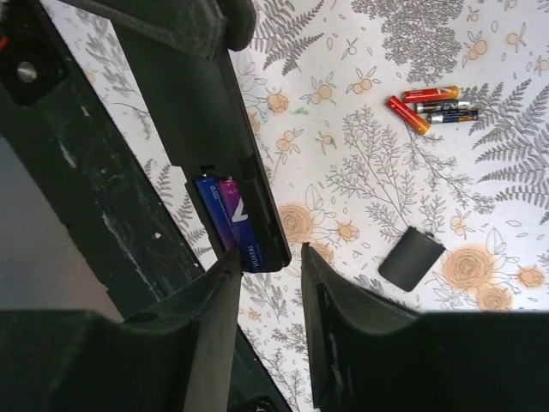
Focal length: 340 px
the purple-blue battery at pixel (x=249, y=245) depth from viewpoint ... 14.3 cm
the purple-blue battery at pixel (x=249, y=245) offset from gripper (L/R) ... 0.9 cm to the left
